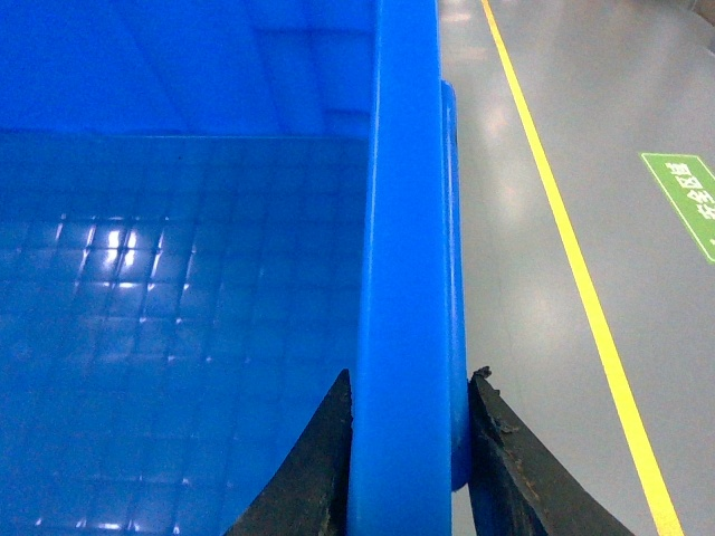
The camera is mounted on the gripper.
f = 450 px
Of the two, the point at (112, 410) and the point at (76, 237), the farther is the point at (76, 237).
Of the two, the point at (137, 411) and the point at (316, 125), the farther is the point at (316, 125).
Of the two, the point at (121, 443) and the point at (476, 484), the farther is the point at (121, 443).
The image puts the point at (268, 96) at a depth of 24.5 centimeters.
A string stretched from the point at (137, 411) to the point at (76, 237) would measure 11.9 centimeters.
